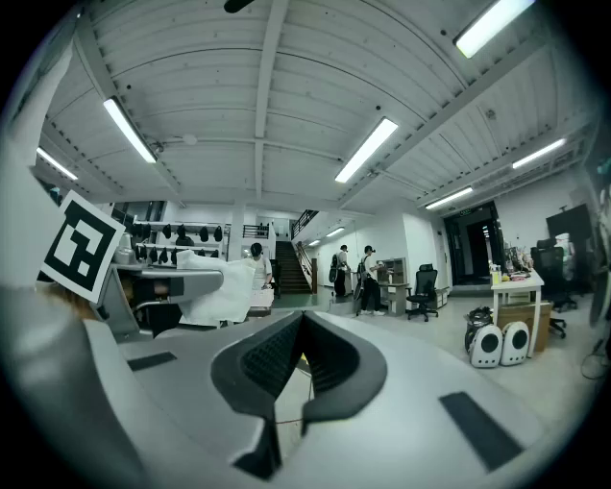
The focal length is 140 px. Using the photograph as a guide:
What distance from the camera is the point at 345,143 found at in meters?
1.800

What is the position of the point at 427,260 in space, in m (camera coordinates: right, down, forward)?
(3.161, 0.440, 3.105)

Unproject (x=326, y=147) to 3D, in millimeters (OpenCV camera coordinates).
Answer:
(304, -1440, 1894)

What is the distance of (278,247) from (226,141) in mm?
4188

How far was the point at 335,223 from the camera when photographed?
5.116 meters

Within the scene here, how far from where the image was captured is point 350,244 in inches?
191.08

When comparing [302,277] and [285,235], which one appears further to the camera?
[285,235]

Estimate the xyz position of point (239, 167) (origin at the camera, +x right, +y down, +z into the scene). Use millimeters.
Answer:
(-1183, -1374, 2284)

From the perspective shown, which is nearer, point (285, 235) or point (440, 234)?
point (440, 234)

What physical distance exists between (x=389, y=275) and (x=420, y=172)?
2416 mm

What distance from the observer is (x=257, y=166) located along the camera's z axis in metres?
2.065

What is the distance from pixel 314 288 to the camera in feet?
15.919

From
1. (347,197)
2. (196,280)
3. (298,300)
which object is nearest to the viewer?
(196,280)

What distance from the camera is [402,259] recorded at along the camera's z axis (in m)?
2.993

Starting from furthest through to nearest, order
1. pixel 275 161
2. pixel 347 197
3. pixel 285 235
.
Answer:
pixel 285 235, pixel 347 197, pixel 275 161

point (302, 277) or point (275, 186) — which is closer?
point (275, 186)

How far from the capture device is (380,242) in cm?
365.9

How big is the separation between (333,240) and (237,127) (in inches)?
196.15

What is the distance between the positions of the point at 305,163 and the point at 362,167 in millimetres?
1027

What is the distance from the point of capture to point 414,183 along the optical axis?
253.0cm

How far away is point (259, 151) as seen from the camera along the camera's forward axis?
1754 millimetres

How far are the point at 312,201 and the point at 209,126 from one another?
255.1 centimetres

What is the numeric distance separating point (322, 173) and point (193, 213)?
712.8 cm
